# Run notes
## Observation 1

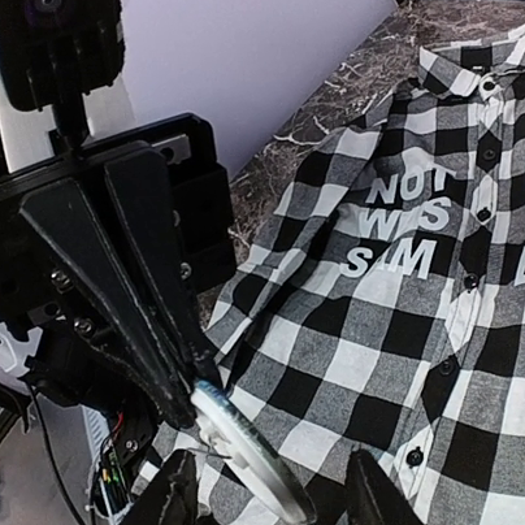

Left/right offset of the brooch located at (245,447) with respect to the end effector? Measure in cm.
left 0.5 cm
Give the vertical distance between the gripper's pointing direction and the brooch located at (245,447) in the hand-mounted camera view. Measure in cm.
up 1.6 cm
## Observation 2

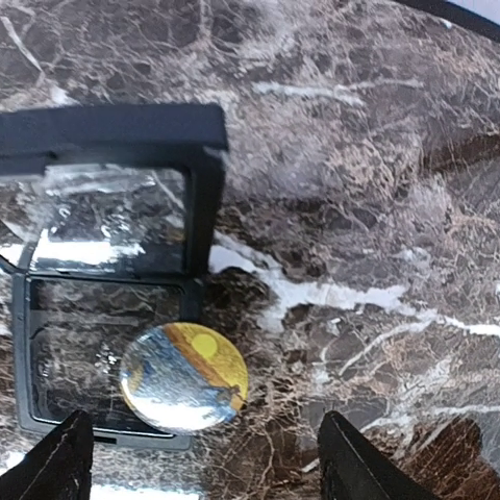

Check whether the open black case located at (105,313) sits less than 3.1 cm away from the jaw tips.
no
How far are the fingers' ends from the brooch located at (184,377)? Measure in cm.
2.3 cm
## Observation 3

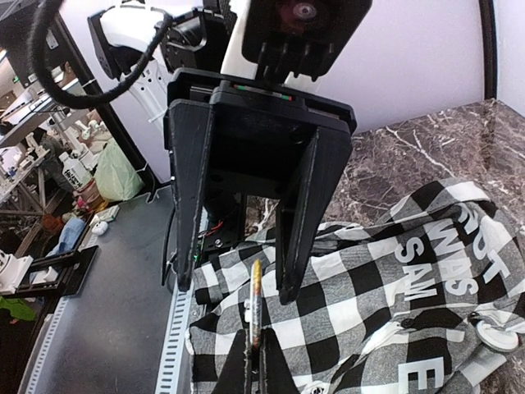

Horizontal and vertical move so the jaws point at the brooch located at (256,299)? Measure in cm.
right 0.0 cm / up 1.8 cm
